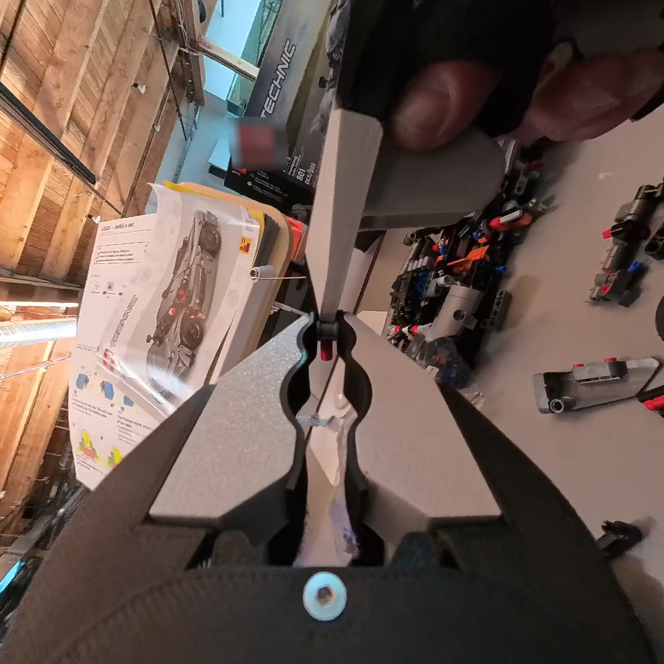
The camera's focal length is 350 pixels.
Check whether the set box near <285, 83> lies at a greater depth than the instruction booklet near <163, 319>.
yes

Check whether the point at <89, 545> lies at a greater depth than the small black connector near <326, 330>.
no

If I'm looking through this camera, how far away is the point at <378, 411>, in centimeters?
I'd say 8.5 centimeters.

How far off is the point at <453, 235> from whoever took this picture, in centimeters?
31.3 centimeters from the camera.

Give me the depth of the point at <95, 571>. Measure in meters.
It's 0.053 meters away.

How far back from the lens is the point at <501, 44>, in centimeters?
Maybe 9.5 centimeters.

